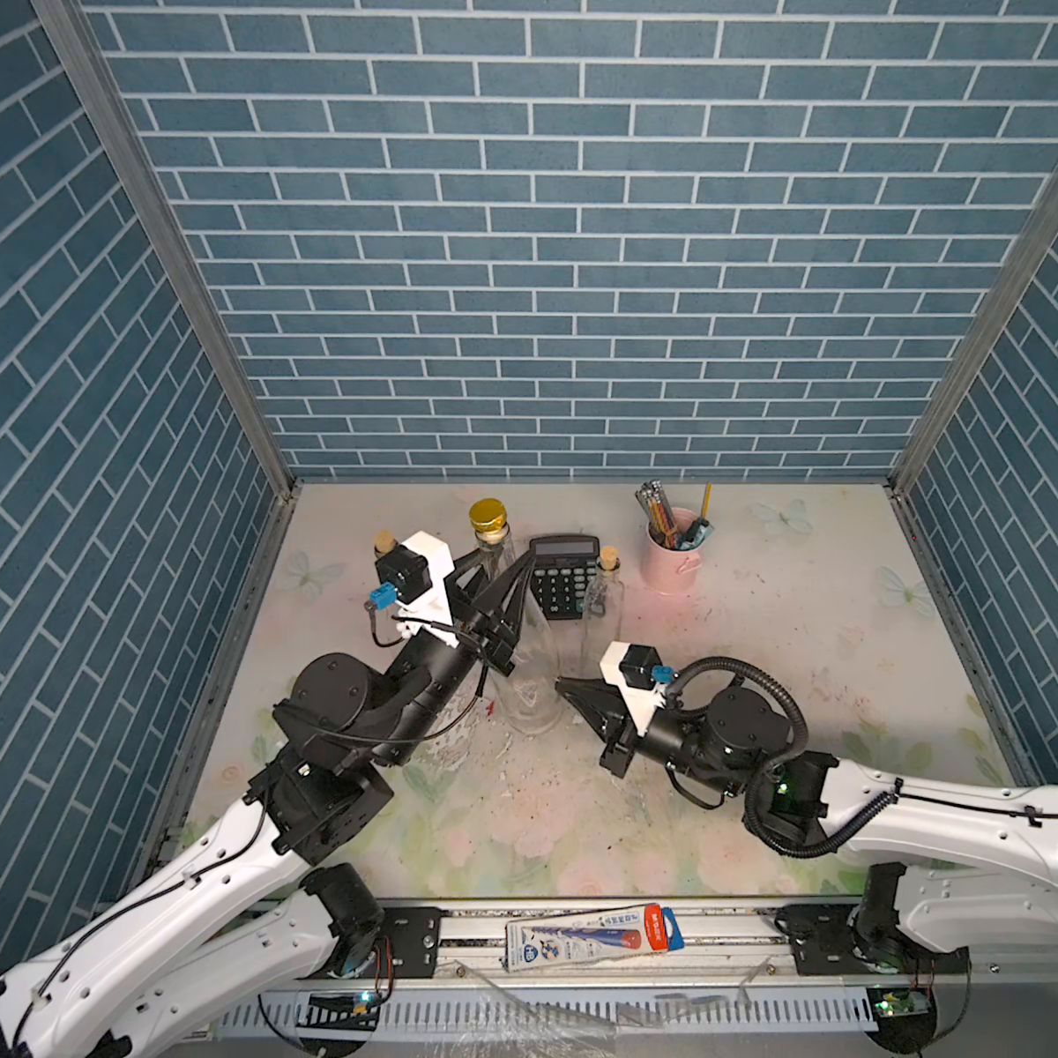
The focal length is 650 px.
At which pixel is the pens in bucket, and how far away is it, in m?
(651, 495), 0.970 m
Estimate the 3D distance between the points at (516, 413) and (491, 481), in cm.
17.3
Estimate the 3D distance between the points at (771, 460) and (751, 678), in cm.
85.3
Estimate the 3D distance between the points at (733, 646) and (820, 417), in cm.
45.4
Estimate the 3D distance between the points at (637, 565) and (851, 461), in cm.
48.9
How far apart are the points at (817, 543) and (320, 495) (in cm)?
91.8
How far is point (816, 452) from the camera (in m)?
1.237
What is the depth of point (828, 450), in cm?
122.6
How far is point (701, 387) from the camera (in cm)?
110.4
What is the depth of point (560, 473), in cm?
127.0
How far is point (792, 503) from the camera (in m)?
1.215
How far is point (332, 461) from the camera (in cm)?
124.5
